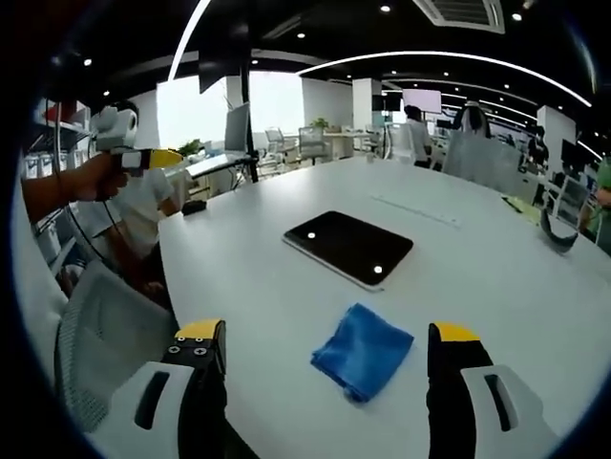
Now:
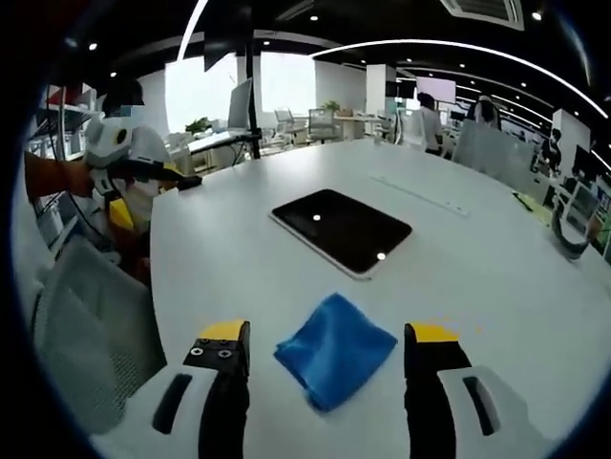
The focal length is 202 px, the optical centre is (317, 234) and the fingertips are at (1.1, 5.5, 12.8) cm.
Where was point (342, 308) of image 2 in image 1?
[366, 316]
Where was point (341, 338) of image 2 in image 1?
[369, 342]
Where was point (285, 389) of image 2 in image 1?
[325, 392]
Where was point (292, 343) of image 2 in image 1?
[326, 350]
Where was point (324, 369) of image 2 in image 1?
[358, 369]
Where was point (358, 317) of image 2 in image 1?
[380, 323]
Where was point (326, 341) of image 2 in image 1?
[356, 346]
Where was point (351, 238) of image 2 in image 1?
[361, 255]
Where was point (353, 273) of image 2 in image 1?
[367, 286]
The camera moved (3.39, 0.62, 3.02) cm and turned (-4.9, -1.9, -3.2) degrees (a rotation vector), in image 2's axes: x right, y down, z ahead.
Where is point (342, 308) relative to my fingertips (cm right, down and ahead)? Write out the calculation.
In image 1: (366, 316)
Lens distortion: too large to triangulate
Estimated depth: about 19.7 cm
Right of the camera: about 2.6 cm
Down from the camera: about 7.6 cm
Offset = (right, down, depth) - fingertips = (2.6, 7.6, 19.7) - (1.1, 5.5, 12.8) = (1.5, 2.1, 6.9) cm
Between the fingers? no
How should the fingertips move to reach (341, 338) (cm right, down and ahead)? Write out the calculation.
In image 1: (369, 342)
Lens distortion: too large to triangulate
Estimated depth: about 17.0 cm
Right of the camera: about 2.2 cm
Down from the camera: about 9.7 cm
Offset = (right, down, depth) - fingertips = (2.2, 9.7, 17.0) - (1.1, 5.5, 12.8) = (1.1, 4.2, 4.2) cm
Between the fingers? no
